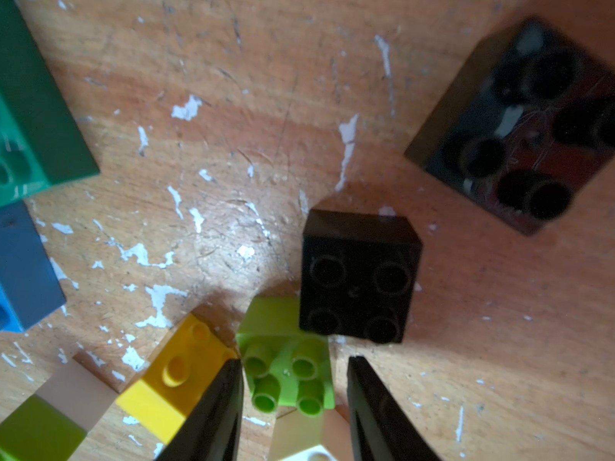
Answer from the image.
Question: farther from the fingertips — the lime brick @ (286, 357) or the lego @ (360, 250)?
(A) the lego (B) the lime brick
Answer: (A)

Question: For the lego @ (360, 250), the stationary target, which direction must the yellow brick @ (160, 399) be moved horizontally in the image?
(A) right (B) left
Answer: (A)

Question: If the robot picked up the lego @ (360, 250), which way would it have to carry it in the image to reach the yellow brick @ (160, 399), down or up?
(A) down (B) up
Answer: (A)

